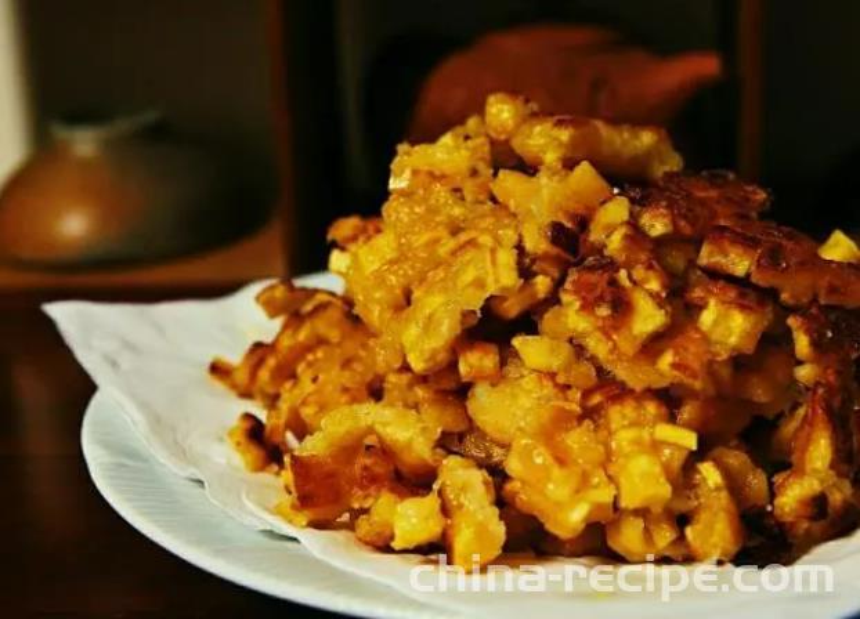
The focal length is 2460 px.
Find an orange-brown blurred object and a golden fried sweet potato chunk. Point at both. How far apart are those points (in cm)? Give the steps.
Orange-brown blurred object: at (563, 78), depth ≈ 104.4 cm
Golden fried sweet potato chunk: at (596, 147), depth ≈ 71.1 cm
Offset across the image ≈ 5.2 cm
Depth offset = 104.4 - 71.1 = 33.3 cm
Total distance = √(offset across the image² + depth offset²) = √(5.2² + 33.3²) = 33.7 cm
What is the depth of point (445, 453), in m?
0.680
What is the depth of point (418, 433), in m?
0.676
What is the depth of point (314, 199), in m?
1.053
